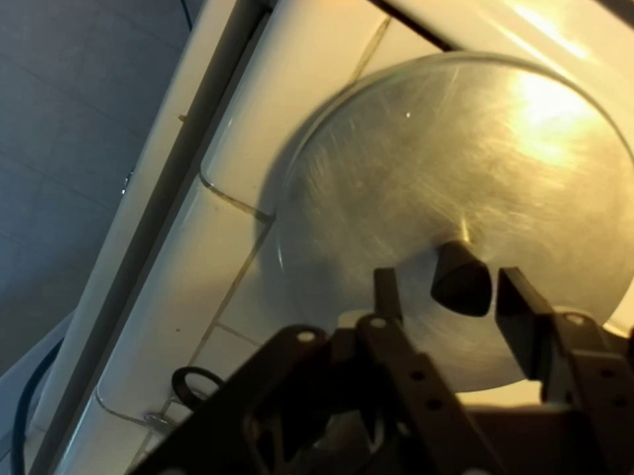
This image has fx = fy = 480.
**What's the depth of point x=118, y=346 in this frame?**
The camera sees point x=118, y=346 at a depth of 0.286 m.

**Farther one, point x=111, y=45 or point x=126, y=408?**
Seen from the camera, of point x=111, y=45 and point x=126, y=408 the further one is point x=111, y=45.

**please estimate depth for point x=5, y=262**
From the viewpoint of this photo, point x=5, y=262 is 1.485 m away.

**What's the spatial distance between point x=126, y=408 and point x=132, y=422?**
The vector from point x=126, y=408 to point x=132, y=422 has a length of 0.011 m.

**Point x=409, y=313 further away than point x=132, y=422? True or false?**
false

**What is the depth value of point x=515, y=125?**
The depth of point x=515, y=125 is 0.179 m.

